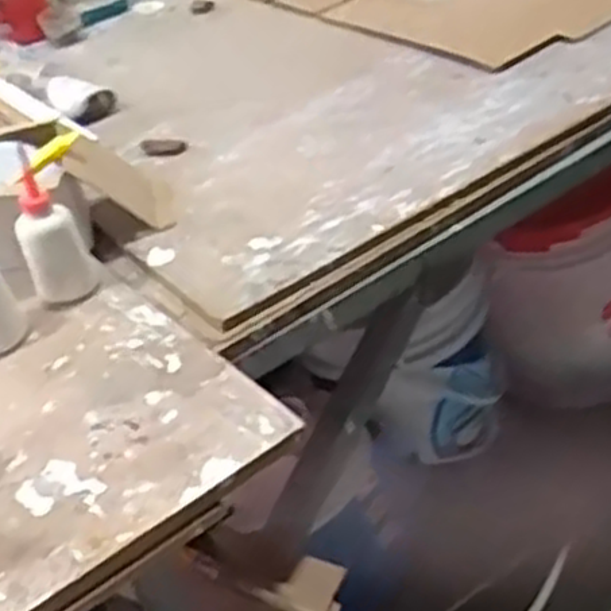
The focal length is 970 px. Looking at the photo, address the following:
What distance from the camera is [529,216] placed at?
52.66 inches

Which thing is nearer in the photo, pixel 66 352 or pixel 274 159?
pixel 66 352

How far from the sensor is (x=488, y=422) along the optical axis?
1583 mm

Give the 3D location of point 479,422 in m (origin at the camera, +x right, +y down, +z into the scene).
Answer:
(0.285, 0.192, 1.574)

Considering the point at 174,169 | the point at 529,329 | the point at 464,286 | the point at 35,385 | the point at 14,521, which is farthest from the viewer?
the point at 529,329

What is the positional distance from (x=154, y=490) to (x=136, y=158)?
613mm

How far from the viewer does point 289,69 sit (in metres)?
1.553

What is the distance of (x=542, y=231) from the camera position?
140.8 cm

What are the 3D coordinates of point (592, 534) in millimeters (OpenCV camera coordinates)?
(507, 404, 1677)

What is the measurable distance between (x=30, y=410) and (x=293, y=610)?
366mm

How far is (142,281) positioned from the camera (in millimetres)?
1055

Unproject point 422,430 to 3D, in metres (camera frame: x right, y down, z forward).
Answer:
(0.174, 0.186, 1.430)

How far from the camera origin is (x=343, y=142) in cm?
125.6

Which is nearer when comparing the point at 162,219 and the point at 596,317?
the point at 162,219

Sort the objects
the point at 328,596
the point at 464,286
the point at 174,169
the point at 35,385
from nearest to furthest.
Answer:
the point at 35,385, the point at 328,596, the point at 174,169, the point at 464,286

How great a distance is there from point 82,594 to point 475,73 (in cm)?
86.1

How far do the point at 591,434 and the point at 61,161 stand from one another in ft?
3.444

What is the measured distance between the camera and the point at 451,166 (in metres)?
1.138

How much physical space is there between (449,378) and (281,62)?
565mm

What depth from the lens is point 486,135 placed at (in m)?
1.200

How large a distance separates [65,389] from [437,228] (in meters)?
0.437

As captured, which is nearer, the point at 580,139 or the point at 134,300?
the point at 134,300

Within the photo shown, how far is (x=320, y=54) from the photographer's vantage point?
1.519 meters
